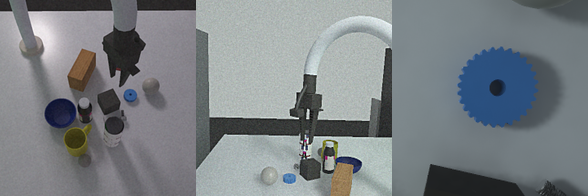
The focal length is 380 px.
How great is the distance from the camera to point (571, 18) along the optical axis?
242mm

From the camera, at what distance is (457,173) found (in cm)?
22.8

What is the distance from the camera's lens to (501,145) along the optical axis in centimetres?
24.0

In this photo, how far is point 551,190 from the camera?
0.752 ft

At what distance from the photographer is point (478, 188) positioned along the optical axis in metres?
0.204
